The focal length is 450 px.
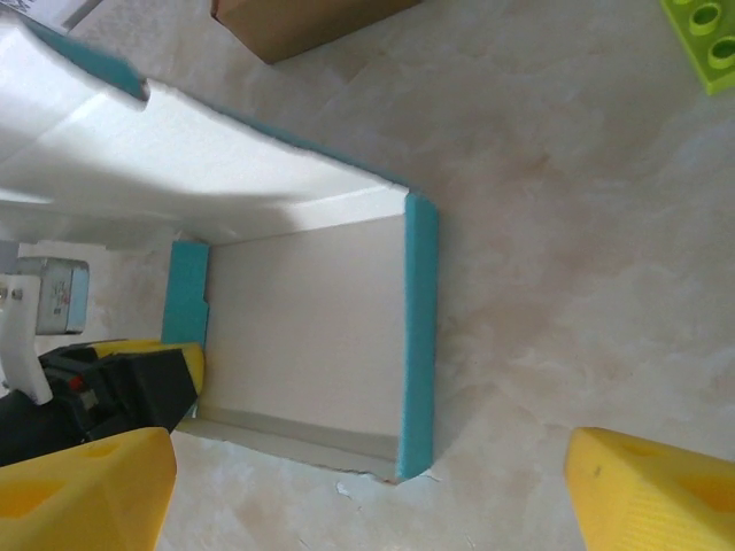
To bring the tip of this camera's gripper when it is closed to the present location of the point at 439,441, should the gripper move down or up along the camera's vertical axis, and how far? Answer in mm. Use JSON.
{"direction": "down", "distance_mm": 41}

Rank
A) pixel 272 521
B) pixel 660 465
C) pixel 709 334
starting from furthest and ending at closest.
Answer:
1. pixel 272 521
2. pixel 709 334
3. pixel 660 465

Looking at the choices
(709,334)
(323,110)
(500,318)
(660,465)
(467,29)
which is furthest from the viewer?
(323,110)

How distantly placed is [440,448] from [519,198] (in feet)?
0.404

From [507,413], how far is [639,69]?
15.6 centimetres

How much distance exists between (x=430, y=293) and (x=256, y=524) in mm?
184

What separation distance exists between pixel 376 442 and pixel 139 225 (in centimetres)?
20.5

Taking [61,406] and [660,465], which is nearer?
[660,465]

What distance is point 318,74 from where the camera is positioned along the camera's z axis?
1.004 feet

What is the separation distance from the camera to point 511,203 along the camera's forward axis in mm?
211

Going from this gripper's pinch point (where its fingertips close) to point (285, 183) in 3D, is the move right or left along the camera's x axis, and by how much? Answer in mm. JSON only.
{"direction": "left", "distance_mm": 39}

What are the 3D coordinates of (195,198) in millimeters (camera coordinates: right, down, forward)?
(-90, -43, 235)

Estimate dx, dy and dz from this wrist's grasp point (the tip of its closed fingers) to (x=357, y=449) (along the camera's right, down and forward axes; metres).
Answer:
(-0.006, 0.055, 0.147)

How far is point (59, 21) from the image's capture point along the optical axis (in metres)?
0.682

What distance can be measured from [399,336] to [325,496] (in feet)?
0.325

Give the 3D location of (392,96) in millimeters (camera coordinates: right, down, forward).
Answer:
(14, -107, 264)

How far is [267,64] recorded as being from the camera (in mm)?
343

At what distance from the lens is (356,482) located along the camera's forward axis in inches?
9.37

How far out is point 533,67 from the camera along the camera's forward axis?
0.703ft

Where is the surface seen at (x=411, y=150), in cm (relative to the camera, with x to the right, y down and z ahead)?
(2.4, -7.1, 24.9)

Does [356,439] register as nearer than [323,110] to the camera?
Yes

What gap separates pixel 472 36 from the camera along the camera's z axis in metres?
0.237

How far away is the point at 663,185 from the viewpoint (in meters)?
0.174

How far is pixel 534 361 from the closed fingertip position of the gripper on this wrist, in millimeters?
123

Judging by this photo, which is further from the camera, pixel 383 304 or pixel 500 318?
pixel 383 304

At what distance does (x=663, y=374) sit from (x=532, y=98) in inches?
5.26

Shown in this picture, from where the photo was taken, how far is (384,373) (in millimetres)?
238
